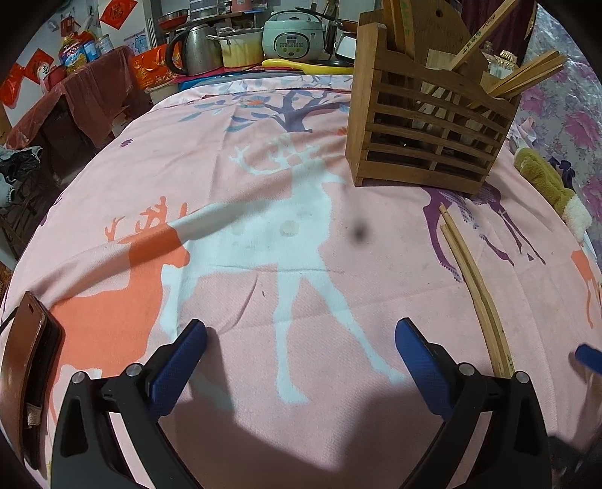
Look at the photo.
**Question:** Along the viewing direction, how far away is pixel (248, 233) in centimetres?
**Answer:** 14.8 cm

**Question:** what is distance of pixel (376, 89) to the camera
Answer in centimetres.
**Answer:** 12.3 cm

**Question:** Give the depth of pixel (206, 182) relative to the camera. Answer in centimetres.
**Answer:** 17.8 cm

